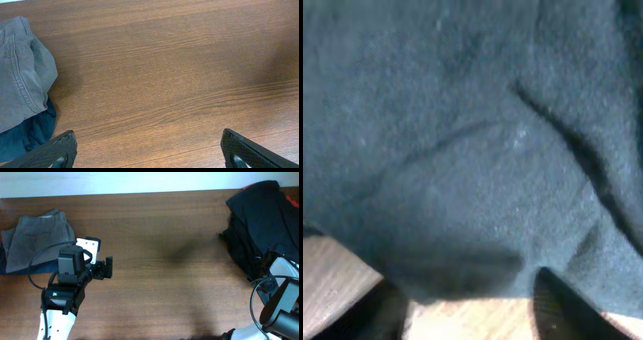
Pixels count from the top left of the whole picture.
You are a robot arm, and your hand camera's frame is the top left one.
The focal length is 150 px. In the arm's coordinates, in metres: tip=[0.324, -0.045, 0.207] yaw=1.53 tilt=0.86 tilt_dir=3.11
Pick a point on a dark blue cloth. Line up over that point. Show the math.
Dark blue cloth: at (28, 133)
Going straight down, the gripper lands at: (149, 145)
Offset right in the picture ≈ -0.220 m
Offset up in the picture ≈ 0.015 m
Picture right, in the arm's axes = (cos(yaw), sin(yaw)) = (cos(1.53), sin(1.53)) = (0.041, 0.999)
Picture up, in the arm's axes = (-sin(yaw), cos(yaw)) = (-0.999, 0.041)
Move = offset right · picture right + offset up · picture up = -0.220 · (0.041, 0.999) + 0.015 · (-0.999, 0.041) = (-0.024, -0.219) m
Goal = tip + move = (0.324, -0.045) + (-0.024, -0.219) = (0.300, -0.264) m
Distance to move = √((-0.024)² + (-0.219)²) = 0.220 m
Lined up before the move (within 0.02 m)? 0.220 ≥ 0.02, so no
